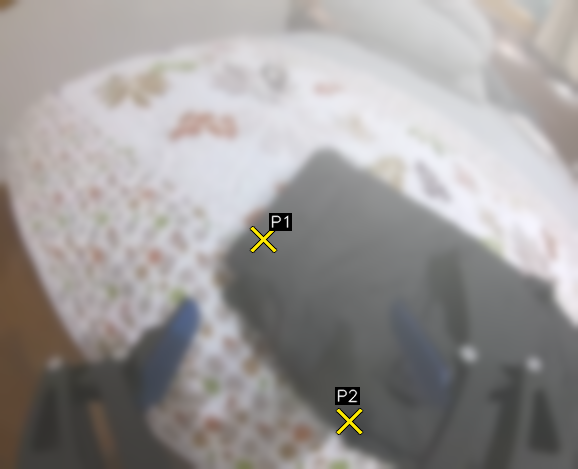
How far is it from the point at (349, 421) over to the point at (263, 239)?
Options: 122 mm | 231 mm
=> 122 mm
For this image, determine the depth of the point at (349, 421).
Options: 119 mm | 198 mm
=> 119 mm
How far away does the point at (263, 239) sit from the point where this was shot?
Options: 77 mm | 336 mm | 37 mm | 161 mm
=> 161 mm
